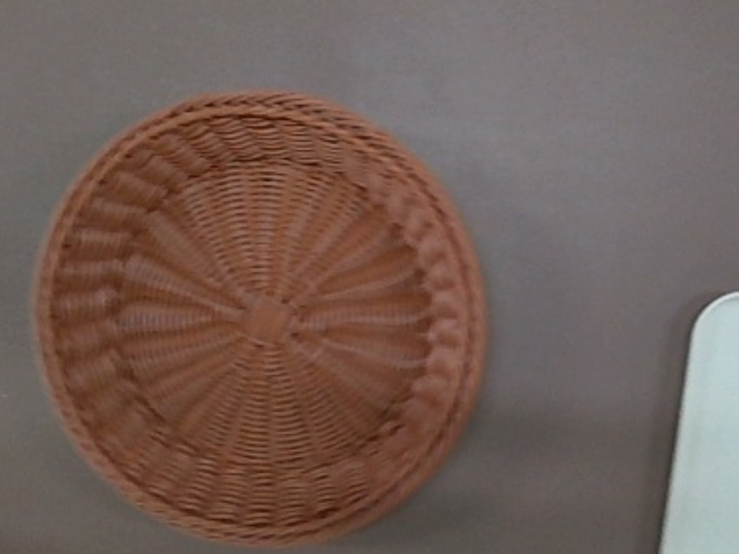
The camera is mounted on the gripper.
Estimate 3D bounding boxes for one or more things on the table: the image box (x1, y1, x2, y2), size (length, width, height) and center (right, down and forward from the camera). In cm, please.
1. brown wicker basket: [35, 93, 487, 546]; [28.1, 28.1, 6.2]; [-6.9, 3.1, 51.8] cm

